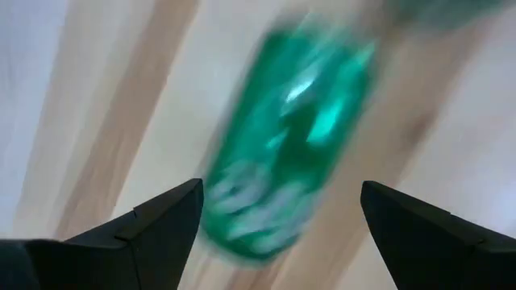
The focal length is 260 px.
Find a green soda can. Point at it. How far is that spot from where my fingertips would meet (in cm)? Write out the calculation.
Where the fingertips would meet: pixel (284, 193), depth: about 11.0 cm
Green soda can: pixel (307, 84), depth: about 15.6 cm
Forward = object depth - fingertip depth = 15.6 - 11.0 = 4.6 cm
Right of the fingertips: about 1.8 cm
Down from the fingertips: about -5.6 cm
Distance = sqrt(forward^2 + right^2 + down^2) = sqrt(4.6^2 + 1.8^2 + (-5.6)^2) = 7.5 cm
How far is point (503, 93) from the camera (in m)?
0.16
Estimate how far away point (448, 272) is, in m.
0.06
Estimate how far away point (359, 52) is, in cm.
16.1
